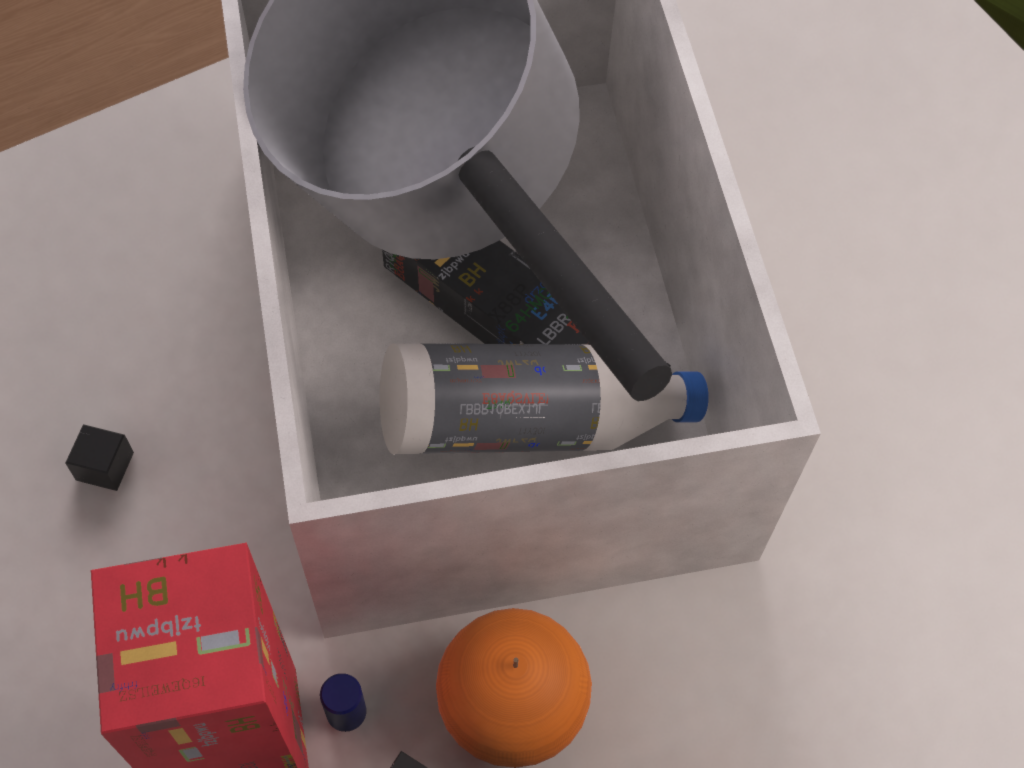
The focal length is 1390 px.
| depth at the box at (194, 664) | 59 centimeters |
| depth at the point at (672, 761) | 77 centimeters |
| depth at the cube at (99, 457) | 82 centimeters |
| depth at the bottle at (518, 399) | 75 centimeters |
| depth at the point at (557, 707) | 72 centimeters |
| depth at the point at (433, 159) | 83 centimeters |
| measured distance the cube at (99, 457) to the cylinder at (343, 702) | 21 centimeters |
